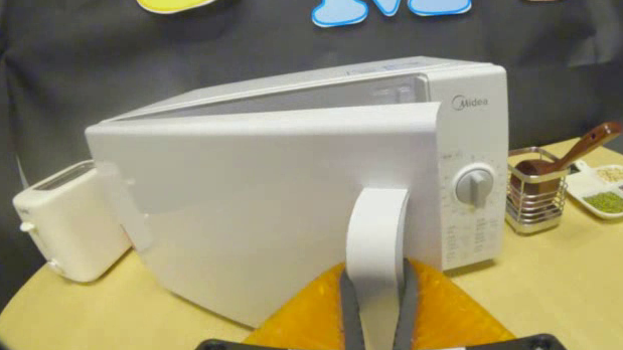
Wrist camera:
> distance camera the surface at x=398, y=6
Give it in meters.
0.563 meters
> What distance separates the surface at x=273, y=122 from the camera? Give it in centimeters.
13.9 centimeters
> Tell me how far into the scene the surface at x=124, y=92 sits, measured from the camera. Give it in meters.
0.641 meters
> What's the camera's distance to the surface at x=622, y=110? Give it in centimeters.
54.5 centimeters
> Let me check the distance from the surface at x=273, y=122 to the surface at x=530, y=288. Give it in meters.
0.357 meters
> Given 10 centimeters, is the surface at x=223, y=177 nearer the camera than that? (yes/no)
no
